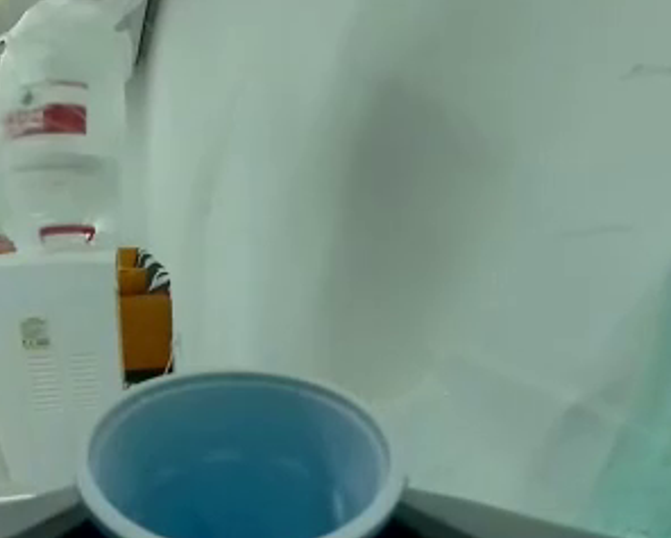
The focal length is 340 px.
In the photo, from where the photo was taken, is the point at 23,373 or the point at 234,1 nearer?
the point at 23,373

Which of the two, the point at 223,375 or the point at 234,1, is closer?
the point at 223,375

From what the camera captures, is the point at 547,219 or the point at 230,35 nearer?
the point at 547,219

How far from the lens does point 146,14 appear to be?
233.1 cm

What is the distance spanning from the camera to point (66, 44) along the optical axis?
17.65 inches

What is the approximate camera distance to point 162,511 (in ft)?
0.255

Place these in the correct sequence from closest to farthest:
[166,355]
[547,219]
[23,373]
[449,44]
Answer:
[547,219]
[449,44]
[23,373]
[166,355]

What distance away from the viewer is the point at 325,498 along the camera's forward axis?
0.294 ft

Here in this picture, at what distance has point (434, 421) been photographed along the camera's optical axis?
30.2cm

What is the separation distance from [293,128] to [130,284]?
1431 mm

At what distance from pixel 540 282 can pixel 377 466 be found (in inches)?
8.33

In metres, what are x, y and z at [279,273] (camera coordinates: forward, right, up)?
(0.571, -0.091, -0.007)

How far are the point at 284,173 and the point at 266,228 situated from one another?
0.112 m

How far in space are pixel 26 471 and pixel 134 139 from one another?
11.196 ft

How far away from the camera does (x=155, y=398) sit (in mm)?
80

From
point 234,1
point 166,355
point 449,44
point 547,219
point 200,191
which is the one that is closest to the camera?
point 547,219

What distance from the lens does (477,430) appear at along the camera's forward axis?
26.1 cm

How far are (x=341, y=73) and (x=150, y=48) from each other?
2983 mm

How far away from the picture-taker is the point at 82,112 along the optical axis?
495 mm

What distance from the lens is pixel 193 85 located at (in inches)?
44.84

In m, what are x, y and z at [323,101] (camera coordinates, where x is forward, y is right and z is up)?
(0.455, -0.009, 0.227)

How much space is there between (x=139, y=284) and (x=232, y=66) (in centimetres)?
123.8

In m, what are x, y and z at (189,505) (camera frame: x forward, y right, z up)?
(0.084, -0.042, -0.074)
